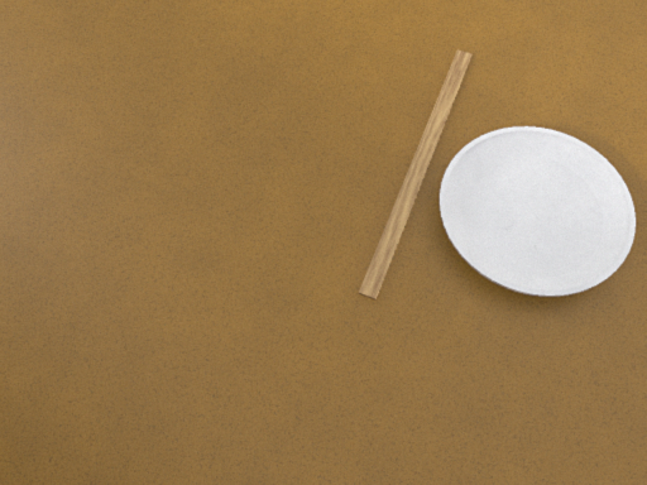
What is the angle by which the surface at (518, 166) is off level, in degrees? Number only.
0
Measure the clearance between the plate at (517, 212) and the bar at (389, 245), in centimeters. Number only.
2
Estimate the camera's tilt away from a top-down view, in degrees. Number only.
25
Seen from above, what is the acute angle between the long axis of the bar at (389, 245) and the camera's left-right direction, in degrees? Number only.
68
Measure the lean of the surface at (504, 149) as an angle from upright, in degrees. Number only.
66
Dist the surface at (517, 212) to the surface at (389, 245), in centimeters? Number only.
12
